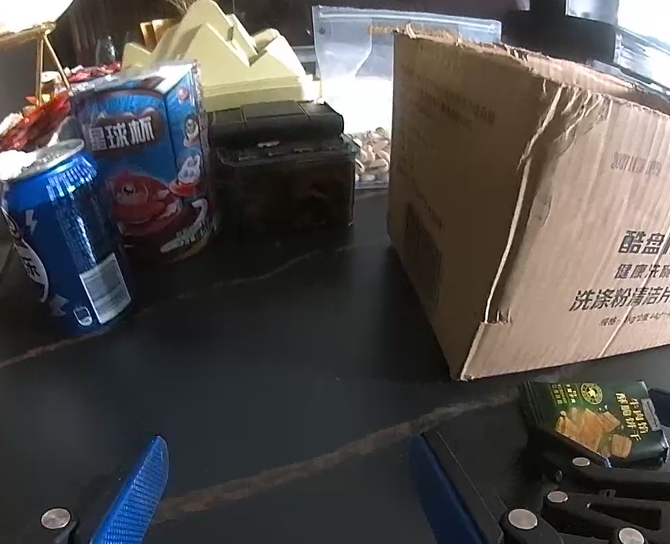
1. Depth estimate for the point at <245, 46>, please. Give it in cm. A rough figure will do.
34 cm
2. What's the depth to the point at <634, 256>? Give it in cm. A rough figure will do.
16 cm
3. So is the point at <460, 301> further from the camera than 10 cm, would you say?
yes
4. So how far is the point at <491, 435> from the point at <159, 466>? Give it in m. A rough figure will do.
0.15 m
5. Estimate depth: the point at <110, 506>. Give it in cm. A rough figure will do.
7 cm
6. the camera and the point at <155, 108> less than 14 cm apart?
no
